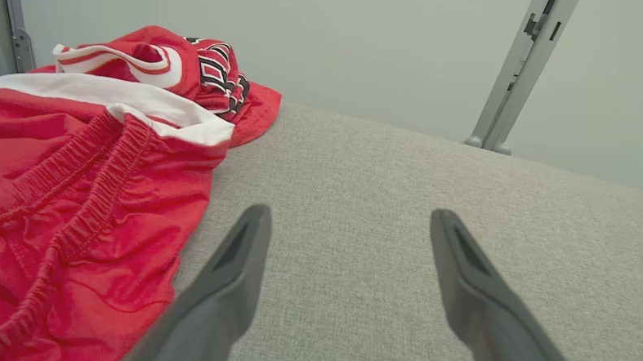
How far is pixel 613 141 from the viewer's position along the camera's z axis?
32.67 inches

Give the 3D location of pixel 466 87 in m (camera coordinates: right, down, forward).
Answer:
(0.302, -0.194, 0.816)

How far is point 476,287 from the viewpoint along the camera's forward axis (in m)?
0.076

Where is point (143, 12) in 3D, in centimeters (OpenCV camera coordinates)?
(-35.1, -33.5, 81.0)

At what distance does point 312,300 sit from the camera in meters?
0.237

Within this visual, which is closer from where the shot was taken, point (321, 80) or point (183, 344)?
point (183, 344)

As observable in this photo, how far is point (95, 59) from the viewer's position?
0.886 ft

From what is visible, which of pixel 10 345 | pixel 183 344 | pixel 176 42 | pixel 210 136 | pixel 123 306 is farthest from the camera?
pixel 176 42

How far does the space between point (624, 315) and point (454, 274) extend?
28.3cm

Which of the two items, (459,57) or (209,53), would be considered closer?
(209,53)

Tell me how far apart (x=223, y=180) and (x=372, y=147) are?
0.168 metres

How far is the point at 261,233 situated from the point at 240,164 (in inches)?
9.93

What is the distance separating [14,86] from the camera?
10.42 inches

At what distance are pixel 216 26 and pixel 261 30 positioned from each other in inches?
3.54

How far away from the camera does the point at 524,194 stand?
395 millimetres

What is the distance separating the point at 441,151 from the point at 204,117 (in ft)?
0.913

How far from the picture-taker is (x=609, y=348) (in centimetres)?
24.5

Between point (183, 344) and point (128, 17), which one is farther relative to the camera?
point (128, 17)

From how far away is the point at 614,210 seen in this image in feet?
1.350

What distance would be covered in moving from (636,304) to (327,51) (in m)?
0.674

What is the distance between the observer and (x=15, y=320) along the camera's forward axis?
0.527 feet

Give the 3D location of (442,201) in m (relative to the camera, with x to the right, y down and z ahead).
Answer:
(0.109, 0.018, 0.350)

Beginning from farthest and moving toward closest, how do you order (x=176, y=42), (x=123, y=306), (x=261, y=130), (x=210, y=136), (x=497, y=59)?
(x=497, y=59) → (x=261, y=130) → (x=176, y=42) → (x=210, y=136) → (x=123, y=306)
